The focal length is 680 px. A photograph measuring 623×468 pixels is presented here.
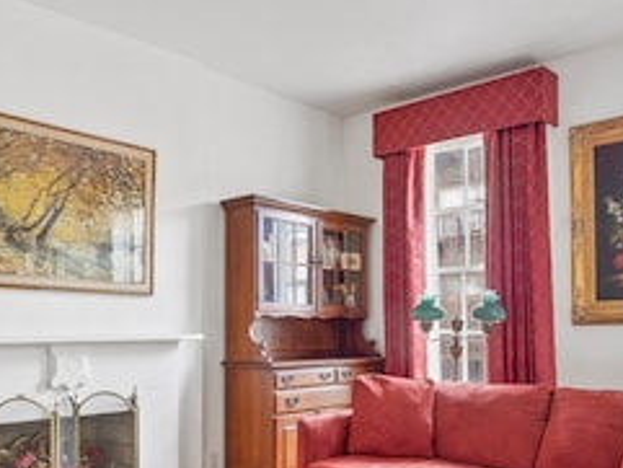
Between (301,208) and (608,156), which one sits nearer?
(608,156)

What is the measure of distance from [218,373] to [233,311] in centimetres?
42

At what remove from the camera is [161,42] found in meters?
4.14

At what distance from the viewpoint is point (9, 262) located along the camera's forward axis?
3407mm

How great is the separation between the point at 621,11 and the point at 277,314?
8.43ft

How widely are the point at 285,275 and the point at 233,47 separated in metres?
1.40

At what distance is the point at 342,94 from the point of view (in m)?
4.90

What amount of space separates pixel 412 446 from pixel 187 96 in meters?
2.51

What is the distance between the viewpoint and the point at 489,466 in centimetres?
305

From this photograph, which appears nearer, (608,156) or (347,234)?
(608,156)

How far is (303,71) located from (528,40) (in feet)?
4.55

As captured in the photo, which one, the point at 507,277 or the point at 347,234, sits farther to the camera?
the point at 347,234

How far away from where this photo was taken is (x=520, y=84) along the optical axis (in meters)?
4.10

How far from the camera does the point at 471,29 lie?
380 cm

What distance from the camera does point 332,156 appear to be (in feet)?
17.3

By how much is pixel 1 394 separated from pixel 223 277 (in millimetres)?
1633

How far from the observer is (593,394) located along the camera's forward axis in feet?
9.64

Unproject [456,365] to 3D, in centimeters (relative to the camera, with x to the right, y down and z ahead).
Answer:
(100, 91, 449)

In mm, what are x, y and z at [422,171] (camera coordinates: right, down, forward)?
(785, -402, 4766)

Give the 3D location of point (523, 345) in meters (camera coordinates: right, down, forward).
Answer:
(1.28, 0.68, 3.96)

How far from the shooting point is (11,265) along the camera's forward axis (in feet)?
11.2
